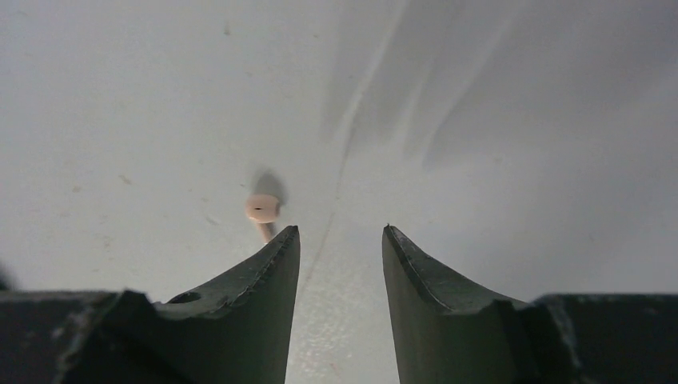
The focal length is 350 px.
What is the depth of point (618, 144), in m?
0.143
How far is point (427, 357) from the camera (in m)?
0.072
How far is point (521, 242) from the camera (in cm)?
17.0
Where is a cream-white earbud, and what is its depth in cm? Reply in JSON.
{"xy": [262, 206], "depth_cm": 18.7}
